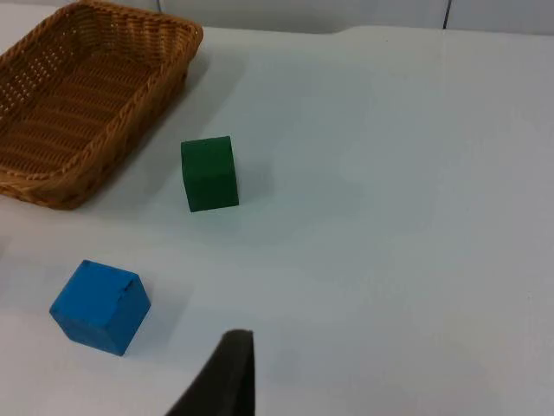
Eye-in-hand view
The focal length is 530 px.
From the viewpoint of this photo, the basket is 0.621 m away.
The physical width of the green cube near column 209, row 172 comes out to 0.049 m.
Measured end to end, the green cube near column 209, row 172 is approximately 0.068 m.
